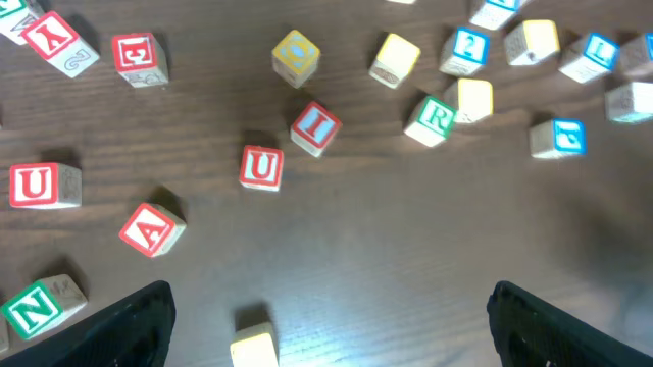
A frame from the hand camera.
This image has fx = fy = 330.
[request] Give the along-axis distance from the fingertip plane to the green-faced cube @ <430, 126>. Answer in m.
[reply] 0.201 meters forward.
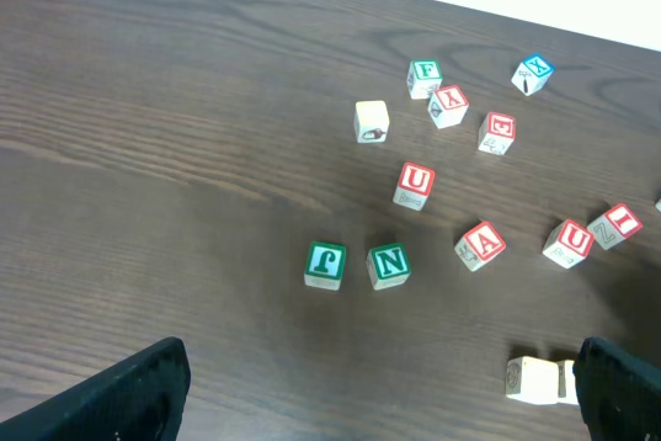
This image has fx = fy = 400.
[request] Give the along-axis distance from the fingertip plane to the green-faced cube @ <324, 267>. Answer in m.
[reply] 0.206 meters forward.
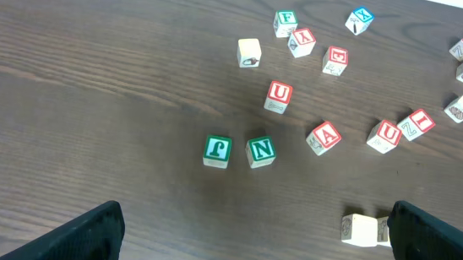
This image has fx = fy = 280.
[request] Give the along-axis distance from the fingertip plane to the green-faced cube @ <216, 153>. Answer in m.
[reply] 0.206 meters forward.
